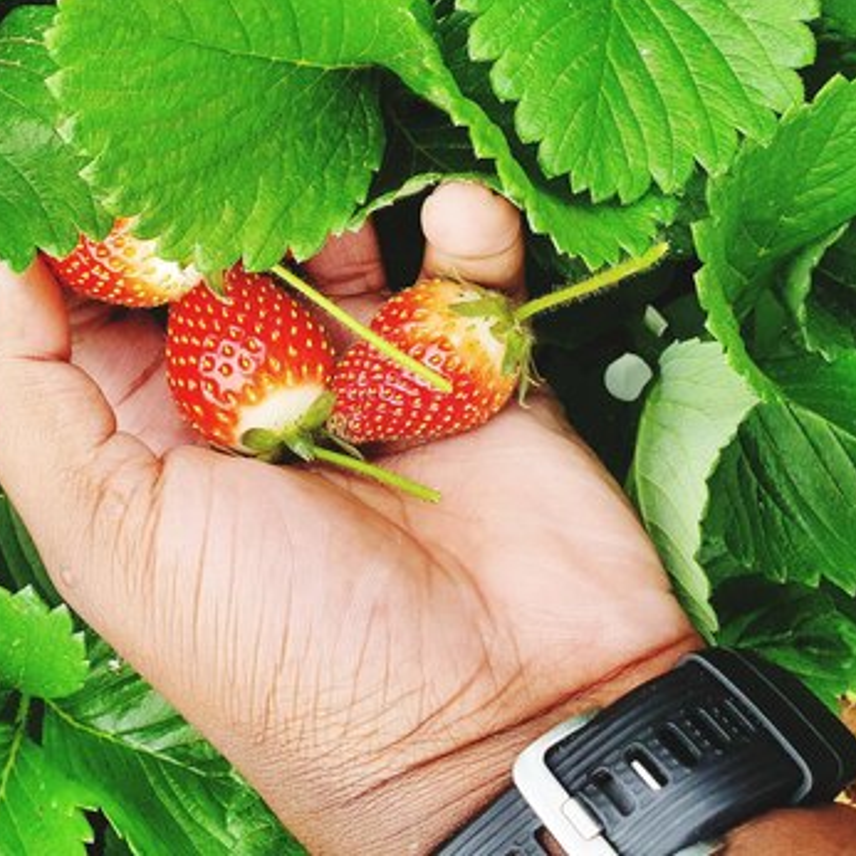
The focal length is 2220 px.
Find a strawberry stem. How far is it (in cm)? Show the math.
Location: (362, 330)
Endpoints: (273, 268), (449, 389)
Size in pixels = √((449 - 273)² + (389 - 268)²) = 214 px
Real size ≈ 4.2 cm
Distance = focal length · real size / size in pixels = 2220 · 4.2 / 214 = 43.6 cm
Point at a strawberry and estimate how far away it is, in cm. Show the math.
Location: (451, 352)
Endpoints: (327, 421), (664, 243)
Size in pixels = √((664 - 327)² + (421 - 243)²) = 381 px
Real size ≈ 7.7 cm
Distance = focal length · real size / size in pixels = 2220 · 7.7 / 381 = 44.9 cm
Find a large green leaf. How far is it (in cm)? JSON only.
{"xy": [238, 77], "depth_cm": 40.4}
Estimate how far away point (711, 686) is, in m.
0.416
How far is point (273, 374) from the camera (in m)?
0.446
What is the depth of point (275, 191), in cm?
41.1
